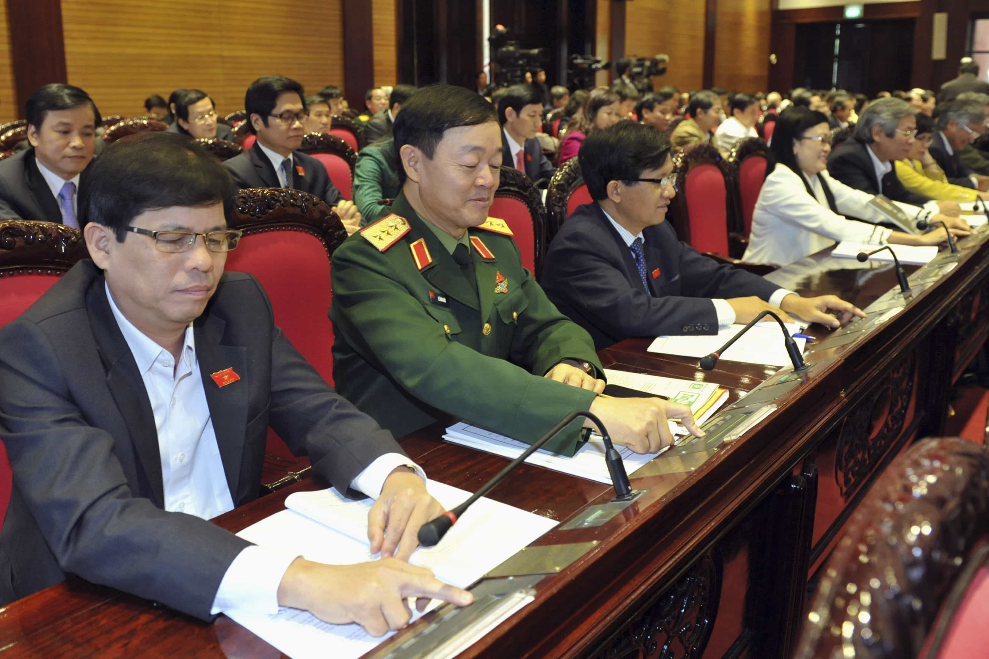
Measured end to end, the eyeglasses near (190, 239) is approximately 0.5ft.
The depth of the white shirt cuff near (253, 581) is 4.5ft.
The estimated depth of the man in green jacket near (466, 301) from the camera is 6.8ft.
